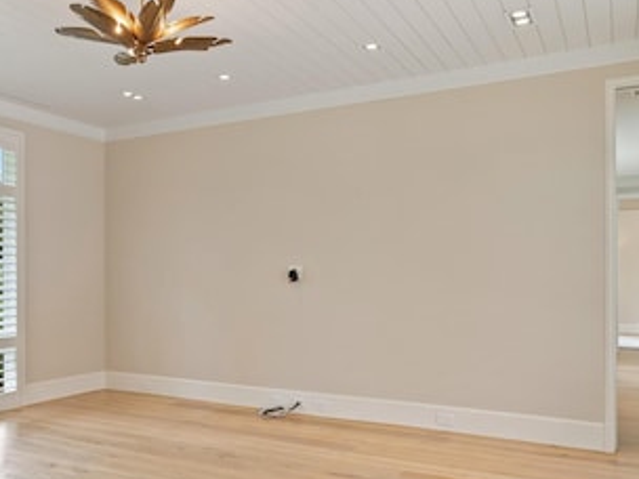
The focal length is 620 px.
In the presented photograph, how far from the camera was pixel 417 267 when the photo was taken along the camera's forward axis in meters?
5.20

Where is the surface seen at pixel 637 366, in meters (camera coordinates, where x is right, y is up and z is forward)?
(4.27, -1.76, 8.79)

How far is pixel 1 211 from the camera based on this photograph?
5467 mm

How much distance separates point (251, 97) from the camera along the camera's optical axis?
18.8 ft

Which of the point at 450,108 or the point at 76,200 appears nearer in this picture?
the point at 450,108

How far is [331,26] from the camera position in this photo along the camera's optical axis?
4.17 meters

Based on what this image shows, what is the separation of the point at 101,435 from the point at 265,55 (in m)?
3.16

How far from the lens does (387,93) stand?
5.40 m

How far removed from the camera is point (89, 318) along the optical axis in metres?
6.41

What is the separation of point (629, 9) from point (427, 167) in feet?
5.59

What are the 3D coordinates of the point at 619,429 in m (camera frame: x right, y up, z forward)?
(2.38, -1.55, 5.16)

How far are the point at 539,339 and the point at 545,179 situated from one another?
3.92 ft

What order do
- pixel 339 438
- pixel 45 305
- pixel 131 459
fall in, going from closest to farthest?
pixel 131 459 < pixel 339 438 < pixel 45 305

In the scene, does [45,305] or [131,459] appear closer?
[131,459]

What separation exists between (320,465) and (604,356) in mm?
2180

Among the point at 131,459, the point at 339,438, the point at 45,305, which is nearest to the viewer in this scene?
the point at 131,459

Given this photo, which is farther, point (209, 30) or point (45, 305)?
point (45, 305)

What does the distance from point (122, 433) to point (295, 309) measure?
190cm

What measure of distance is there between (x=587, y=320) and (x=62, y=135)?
510 centimetres

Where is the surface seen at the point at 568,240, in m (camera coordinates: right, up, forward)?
(1.80, -0.03, 4.76)

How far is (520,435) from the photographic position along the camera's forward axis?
4.75m

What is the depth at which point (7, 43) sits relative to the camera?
13.8 feet

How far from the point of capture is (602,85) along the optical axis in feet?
15.6
